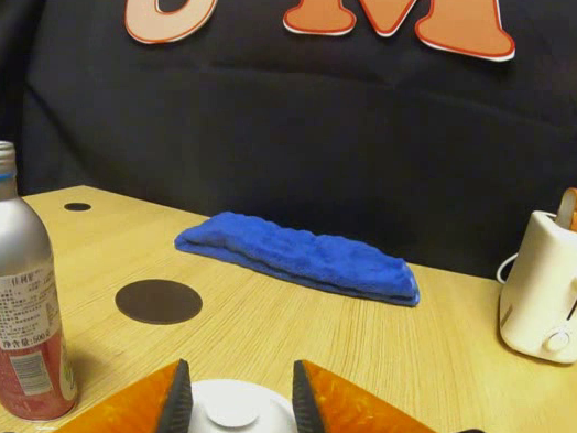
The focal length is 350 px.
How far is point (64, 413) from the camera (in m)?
0.184
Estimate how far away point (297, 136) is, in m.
0.583
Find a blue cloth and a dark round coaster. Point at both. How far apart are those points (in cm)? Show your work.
Blue cloth: at (329, 263), depth ~ 48.8 cm
Dark round coaster: at (153, 300), depth ~ 38.5 cm
Gap in the image plane ~ 23.0 cm
Depth gap = 48.8 - 38.5 = 10.3 cm
Total distance = sqrt(gap in the image plane**2 + depth gap**2) = sqrt(23.0**2 + 10.3**2) = 25.2 cm
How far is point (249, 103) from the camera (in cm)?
60.7
